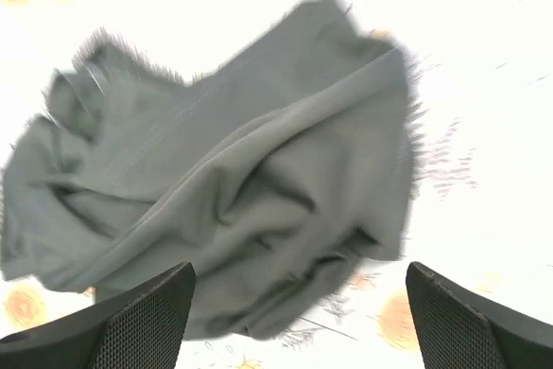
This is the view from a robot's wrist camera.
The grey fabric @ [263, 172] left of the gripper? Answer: yes
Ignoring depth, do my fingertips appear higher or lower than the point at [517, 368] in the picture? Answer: higher
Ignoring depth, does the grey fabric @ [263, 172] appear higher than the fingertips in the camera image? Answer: yes
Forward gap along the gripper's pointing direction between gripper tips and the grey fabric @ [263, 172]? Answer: 4.1 cm
